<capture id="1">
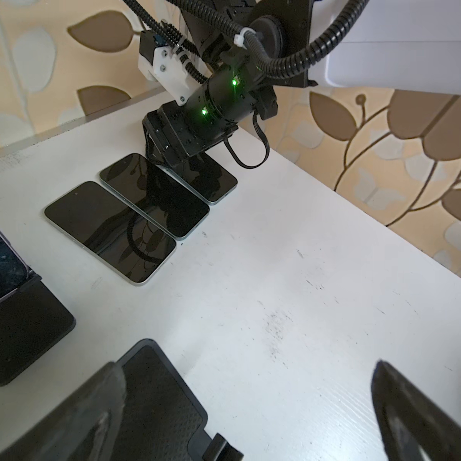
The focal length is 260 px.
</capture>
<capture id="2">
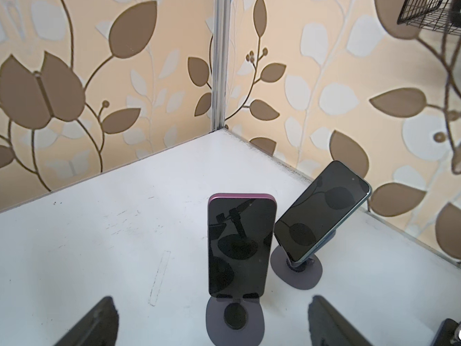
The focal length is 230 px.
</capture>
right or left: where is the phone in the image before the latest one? Left
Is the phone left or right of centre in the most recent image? Right
